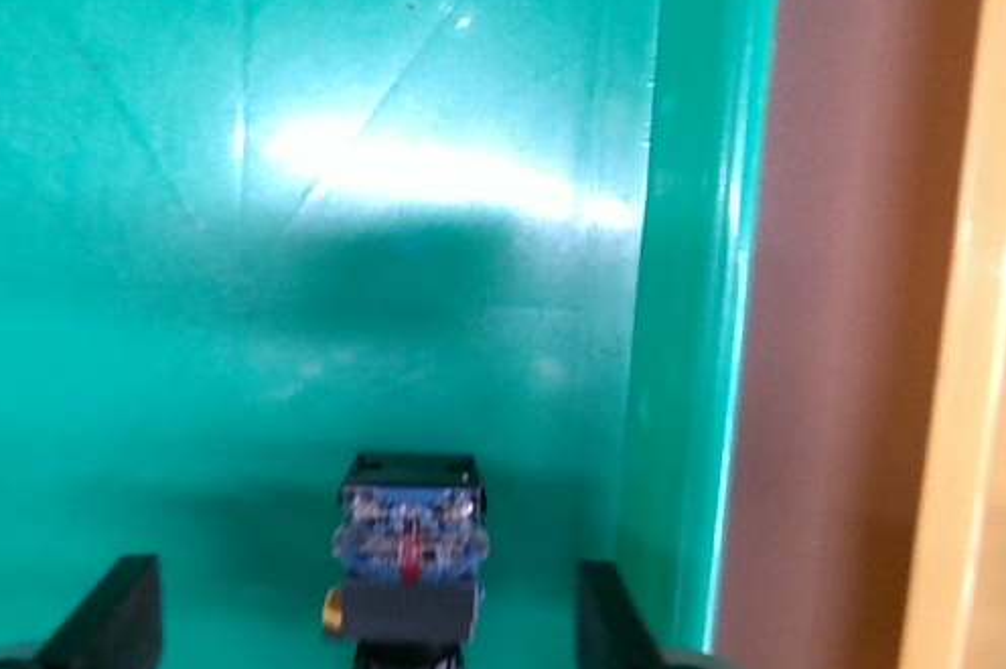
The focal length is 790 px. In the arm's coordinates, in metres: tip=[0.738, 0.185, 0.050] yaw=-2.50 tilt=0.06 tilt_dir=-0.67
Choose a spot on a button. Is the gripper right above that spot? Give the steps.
Button: at (408, 584)
Going straight down, the gripper lands at: (382, 545)
Offset right in the image ≈ 0.006 m
Offset up in the image ≈ -0.008 m
Image right, in the arm's axes = (cos(yaw), sin(yaw)) = (cos(-2.50), sin(-2.50)) = (-0.801, -0.598)
Image up, in the arm's axes = (-sin(yaw), cos(yaw)) = (0.598, -0.801)
Move = offset right * image right + offset up * image up = 0.006 * (-0.801, -0.598) + (-0.008) * (0.598, -0.801) = (-0.010, 0.003) m
Target = tip + move = (0.738, 0.185) + (-0.010, 0.003) = (0.728, 0.188) m
Distance to move = sqrt((-0.010)^2 + 0.003^2) = 0.010 m
Lined up (within 0.02 m)? 0.010 < 0.02, so yes
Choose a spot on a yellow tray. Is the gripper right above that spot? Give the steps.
Yellow tray: at (990, 317)
Going straight down, the gripper lands at: (382, 545)
Offset right in the image ≈ 0.144 m
Offset up in the image ≈ 0.054 m
Image right, in the arm's axes = (cos(yaw), sin(yaw)) = (cos(-2.50), sin(-2.50)) = (-0.801, -0.598)
Image up, in the arm's axes = (-sin(yaw), cos(yaw)) = (0.598, -0.801)
Move = offset right * image right + offset up * image up = 0.144 * (-0.801, -0.598) + 0.054 * (0.598, -0.801) = (-0.083, -0.129) m
Target = tip + move = (0.738, 0.185) + (-0.083, -0.129) = (0.655, 0.056) m
Distance to move = sqrt((-0.083)^2 + (-0.129)^2) = 0.153 m
Lined up (within 0.02 m)? 0.153 >= 0.02, so no
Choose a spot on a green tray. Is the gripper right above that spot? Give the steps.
Green tray: at (179, 217)
Going straight down, the gripper lands at: (382, 545)
Offset right in the image ≈ -0.054 m
Offset up in the image ≈ 0.080 m
Image right, in the arm's axes = (cos(yaw), sin(yaw)) = (cos(-2.50), sin(-2.50)) = (-0.801, -0.598)
Image up, in the arm's axes = (-sin(yaw), cos(yaw)) = (0.598, -0.801)
Move = offset right * image right + offset up * image up = -0.054 * (-0.801, -0.598) + 0.080 * (0.598, -0.801) = (0.091, -0.032) m
Target = tip + move = (0.738, 0.185) + (0.091, -0.032) = (0.829, 0.153) m
Distance to move = sqrt(0.091^2 + (-0.032)^2) = 0.096 m
Lined up (within 0.02 m)? 0.096 >= 0.02, so no
